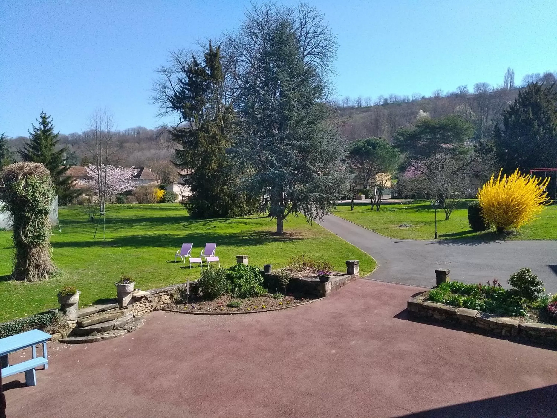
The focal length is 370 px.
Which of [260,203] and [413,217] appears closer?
[260,203]

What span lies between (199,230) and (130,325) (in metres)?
16.8

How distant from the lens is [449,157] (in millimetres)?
38500

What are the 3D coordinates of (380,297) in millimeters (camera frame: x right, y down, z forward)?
(2746, 2390, 10109)

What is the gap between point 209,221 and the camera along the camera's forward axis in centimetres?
3020

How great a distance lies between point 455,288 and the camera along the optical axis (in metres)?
9.23

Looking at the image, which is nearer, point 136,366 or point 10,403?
point 10,403

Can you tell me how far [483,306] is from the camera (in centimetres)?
793

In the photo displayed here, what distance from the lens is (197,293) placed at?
1052 cm

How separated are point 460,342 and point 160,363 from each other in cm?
560

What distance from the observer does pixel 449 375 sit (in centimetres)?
587

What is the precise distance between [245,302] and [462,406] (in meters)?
5.95

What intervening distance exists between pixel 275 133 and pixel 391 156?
34.6 metres

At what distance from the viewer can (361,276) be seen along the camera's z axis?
40.8ft

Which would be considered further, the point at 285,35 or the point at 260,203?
the point at 260,203

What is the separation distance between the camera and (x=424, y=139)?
53875 mm

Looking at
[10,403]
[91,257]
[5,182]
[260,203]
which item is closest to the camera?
[10,403]

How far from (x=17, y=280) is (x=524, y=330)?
12.6 m

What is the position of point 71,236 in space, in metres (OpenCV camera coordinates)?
(-11.60, 1.54, 21.02)

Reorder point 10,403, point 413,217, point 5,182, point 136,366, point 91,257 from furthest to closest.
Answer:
point 413,217 → point 91,257 → point 5,182 → point 136,366 → point 10,403

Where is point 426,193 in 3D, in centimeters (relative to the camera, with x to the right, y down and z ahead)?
(1590, -162, 4025)

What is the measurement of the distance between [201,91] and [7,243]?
2200 centimetres

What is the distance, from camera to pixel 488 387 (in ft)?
18.0
